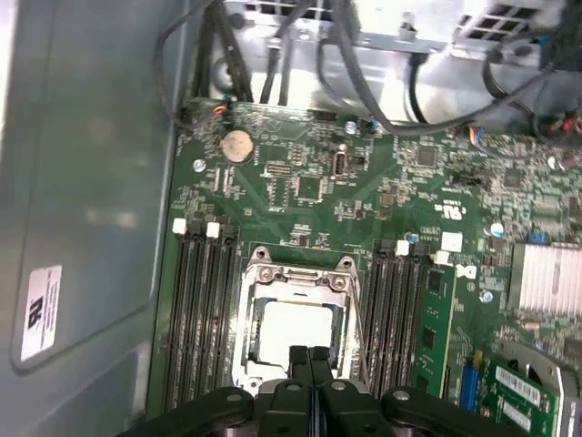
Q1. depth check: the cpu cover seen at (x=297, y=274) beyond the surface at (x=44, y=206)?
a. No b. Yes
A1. b.

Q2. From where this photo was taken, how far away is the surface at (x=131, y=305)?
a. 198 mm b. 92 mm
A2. a.

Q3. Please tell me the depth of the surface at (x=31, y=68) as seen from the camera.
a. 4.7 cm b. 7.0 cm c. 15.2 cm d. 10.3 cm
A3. d.

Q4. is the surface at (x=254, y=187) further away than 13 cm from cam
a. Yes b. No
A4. a.

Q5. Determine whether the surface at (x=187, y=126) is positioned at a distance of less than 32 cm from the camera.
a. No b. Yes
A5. b.

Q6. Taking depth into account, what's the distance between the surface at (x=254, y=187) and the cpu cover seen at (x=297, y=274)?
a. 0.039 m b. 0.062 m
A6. b.

